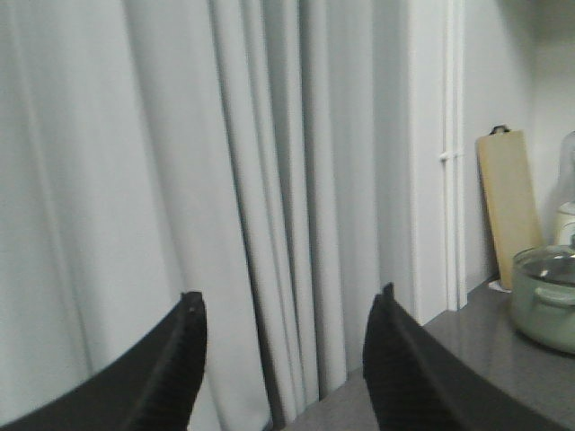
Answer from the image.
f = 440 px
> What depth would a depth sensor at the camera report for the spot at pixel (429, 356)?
0.084 metres.
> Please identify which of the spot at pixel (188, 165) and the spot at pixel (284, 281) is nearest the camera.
The spot at pixel (188, 165).
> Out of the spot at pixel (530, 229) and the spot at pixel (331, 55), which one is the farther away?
The spot at pixel (530, 229).
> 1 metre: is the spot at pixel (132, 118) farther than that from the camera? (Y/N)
N.
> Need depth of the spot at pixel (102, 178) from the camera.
0.470 metres.
